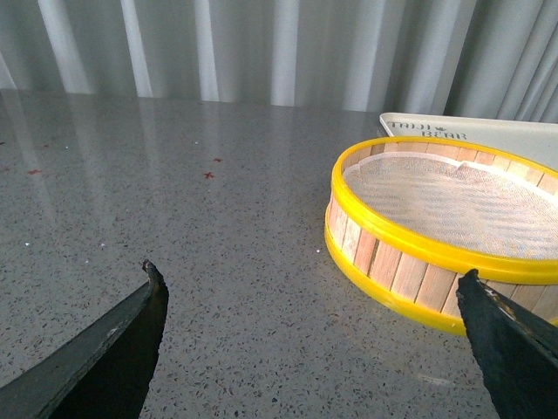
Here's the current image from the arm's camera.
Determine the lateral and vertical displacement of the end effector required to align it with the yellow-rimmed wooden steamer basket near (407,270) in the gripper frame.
7.8 cm right / 8.0 cm down
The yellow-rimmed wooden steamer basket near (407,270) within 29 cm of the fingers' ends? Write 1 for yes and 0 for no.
1
